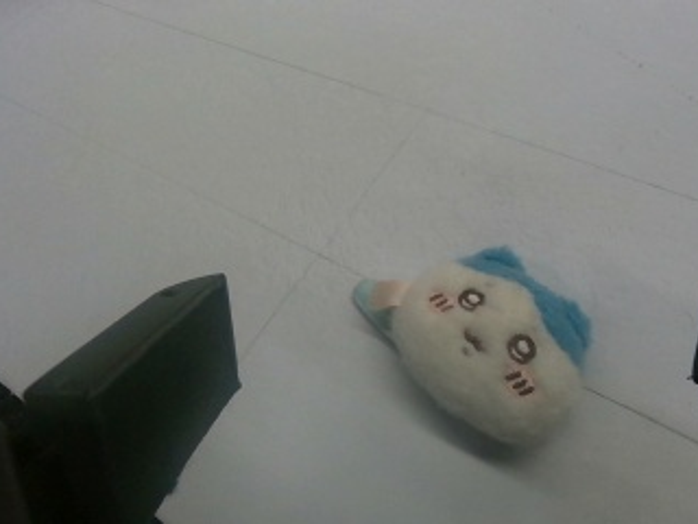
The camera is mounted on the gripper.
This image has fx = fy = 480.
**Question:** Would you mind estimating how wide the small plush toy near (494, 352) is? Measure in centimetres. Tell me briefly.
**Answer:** Probably around 6.2 cm.

